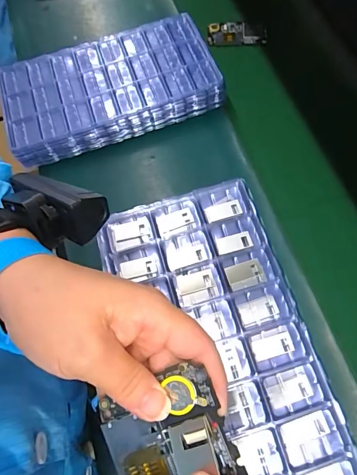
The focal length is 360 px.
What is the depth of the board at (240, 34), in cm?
76.3
